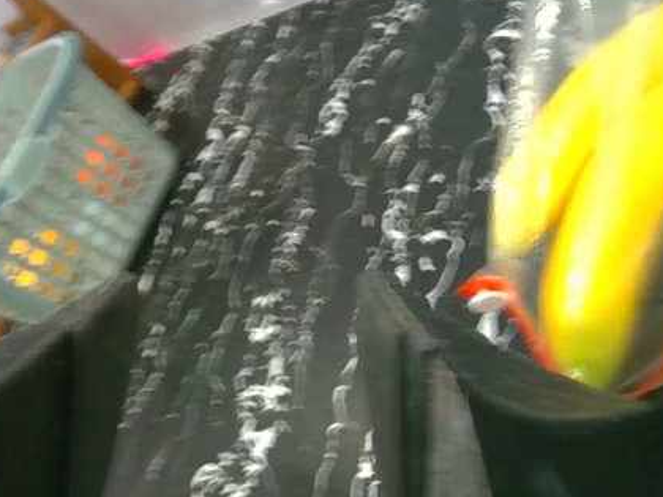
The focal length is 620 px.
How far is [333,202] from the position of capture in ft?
1.63

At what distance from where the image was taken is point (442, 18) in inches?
20.60

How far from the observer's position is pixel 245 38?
73.9cm

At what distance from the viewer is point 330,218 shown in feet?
1.60

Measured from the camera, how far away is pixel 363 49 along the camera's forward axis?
1.882 ft

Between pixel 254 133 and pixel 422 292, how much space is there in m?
0.29

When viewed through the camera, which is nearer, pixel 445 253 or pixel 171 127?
pixel 445 253

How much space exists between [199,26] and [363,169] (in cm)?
44.7

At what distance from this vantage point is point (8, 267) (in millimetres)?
534

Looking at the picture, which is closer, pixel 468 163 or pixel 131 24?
pixel 468 163

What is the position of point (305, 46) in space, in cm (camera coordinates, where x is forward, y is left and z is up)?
(64.0, 2.8, 21.2)

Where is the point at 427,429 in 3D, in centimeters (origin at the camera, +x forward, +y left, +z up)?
(9.3, -1.4, -2.6)

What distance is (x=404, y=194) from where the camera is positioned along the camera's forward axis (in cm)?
45.3

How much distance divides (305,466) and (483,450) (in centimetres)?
34.4

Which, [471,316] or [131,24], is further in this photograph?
[131,24]

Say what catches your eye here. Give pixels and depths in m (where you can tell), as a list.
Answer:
- basket (29, 199): 0.537 m
- red strip (494, 283)

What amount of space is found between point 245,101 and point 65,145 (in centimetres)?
19.7

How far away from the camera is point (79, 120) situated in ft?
1.88
